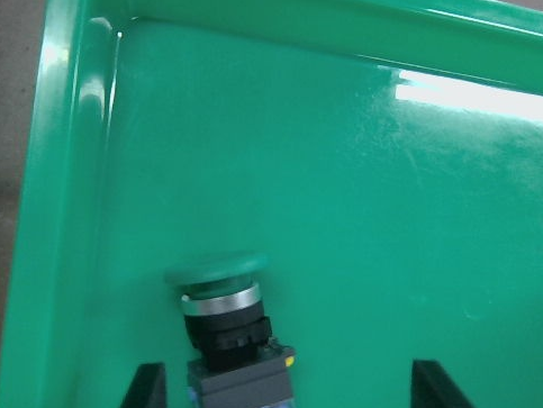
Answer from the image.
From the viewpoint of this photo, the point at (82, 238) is 7.4 in away.
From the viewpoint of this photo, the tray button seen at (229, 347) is 7.4 in away.
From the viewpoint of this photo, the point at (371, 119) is 9.4 in away.
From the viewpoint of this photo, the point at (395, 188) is 9.4 in away.
